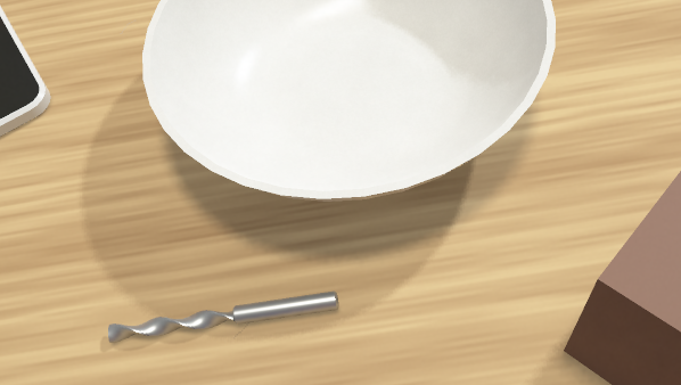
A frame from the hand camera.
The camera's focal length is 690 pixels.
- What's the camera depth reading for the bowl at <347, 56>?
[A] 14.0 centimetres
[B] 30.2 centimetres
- [B] 30.2 centimetres
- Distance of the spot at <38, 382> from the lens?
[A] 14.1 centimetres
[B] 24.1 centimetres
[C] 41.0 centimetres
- [B] 24.1 centimetres
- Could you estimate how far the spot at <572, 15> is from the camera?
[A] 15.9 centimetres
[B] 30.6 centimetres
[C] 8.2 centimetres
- [B] 30.6 centimetres
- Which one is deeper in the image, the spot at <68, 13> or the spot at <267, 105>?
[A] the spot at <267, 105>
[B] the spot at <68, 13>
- [B] the spot at <68, 13>
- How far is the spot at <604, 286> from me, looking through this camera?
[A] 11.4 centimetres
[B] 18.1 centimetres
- [B] 18.1 centimetres
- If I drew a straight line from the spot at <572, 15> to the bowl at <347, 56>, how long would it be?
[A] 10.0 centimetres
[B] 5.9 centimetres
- [A] 10.0 centimetres
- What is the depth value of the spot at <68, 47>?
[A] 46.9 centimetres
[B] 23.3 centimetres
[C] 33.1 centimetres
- [C] 33.1 centimetres
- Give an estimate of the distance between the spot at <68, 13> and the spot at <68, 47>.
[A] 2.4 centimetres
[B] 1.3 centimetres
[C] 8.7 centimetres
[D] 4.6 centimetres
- [A] 2.4 centimetres
